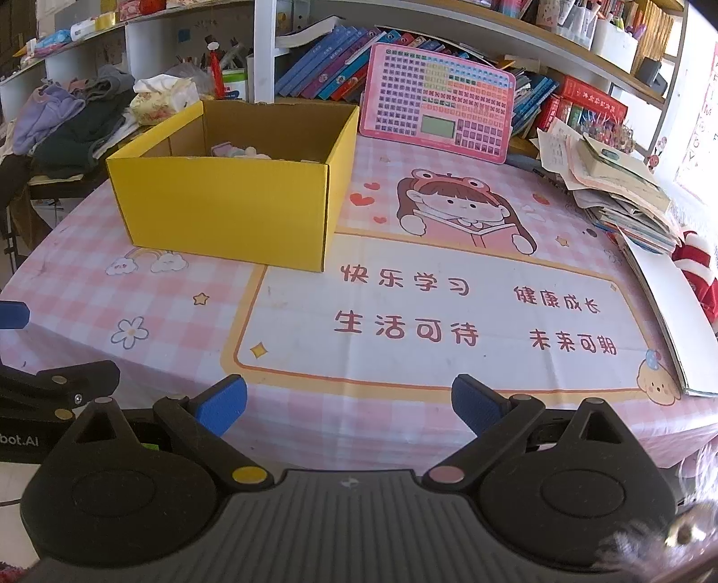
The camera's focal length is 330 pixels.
Question: is the spot at (198, 280) further away than 750 mm from cam
Yes or no?
Answer: no

Question: Compute the depth of the counter near (404, 314) in camera coordinates. It may not be in the frame, in which case answer "None".
Answer: 313 mm

Question: depth from camera for the spot at (282, 135)
Answer: 437 mm

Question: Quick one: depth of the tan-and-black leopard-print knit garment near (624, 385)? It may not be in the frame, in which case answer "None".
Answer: None

